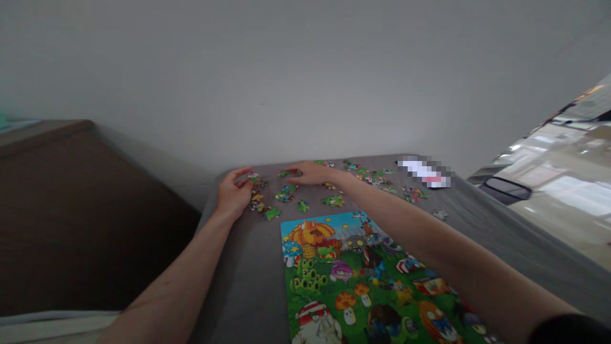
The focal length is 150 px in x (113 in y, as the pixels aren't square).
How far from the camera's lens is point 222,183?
0.990 ft

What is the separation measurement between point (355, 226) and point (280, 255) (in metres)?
0.157

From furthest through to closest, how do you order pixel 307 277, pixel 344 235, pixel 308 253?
1. pixel 344 235
2. pixel 308 253
3. pixel 307 277

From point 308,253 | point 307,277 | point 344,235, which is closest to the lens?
point 307,277

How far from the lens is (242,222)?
1.019 feet

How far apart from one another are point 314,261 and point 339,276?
0.045 m

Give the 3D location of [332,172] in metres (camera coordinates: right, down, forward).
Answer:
(0.044, -0.001, 0.302)

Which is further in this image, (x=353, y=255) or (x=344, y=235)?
(x=344, y=235)

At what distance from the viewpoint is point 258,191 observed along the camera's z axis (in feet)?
1.239

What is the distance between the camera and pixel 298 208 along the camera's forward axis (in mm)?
344

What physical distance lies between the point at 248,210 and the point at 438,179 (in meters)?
0.521

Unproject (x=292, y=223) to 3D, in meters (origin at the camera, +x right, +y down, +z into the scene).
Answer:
(-0.036, 0.139, 0.313)

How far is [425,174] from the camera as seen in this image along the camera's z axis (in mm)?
455

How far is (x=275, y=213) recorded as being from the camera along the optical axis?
1.091 ft

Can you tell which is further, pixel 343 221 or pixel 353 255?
pixel 343 221

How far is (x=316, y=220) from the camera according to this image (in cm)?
32.2

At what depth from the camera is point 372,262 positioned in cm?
25.6

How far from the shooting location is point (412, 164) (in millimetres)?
482

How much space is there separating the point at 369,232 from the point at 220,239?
0.267m

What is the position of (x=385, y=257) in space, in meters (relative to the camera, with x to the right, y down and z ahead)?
(0.129, 0.193, 0.263)

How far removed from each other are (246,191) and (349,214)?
0.744 feet

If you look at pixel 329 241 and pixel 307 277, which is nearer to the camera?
pixel 307 277

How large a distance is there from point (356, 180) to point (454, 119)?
85.9 centimetres
